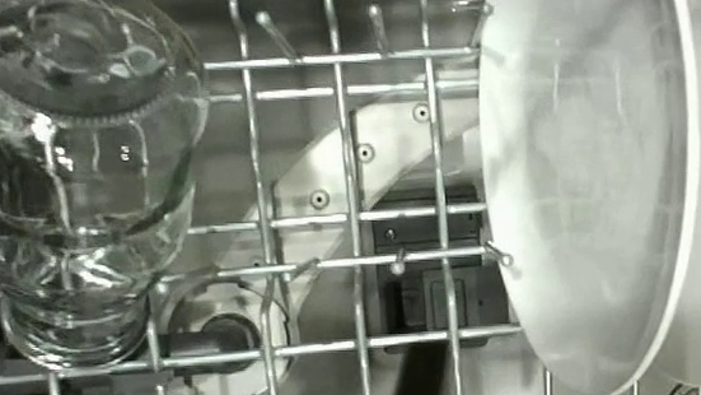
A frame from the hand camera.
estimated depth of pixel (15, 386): 0.436 m
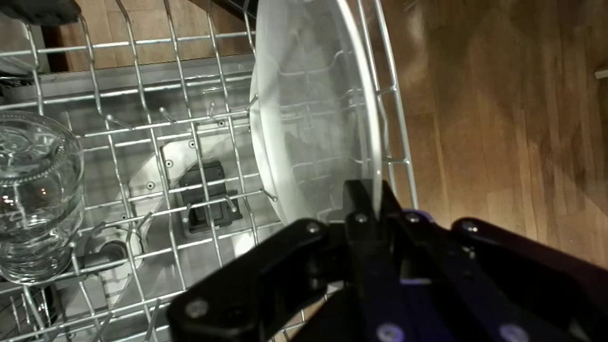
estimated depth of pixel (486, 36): 1.146 m
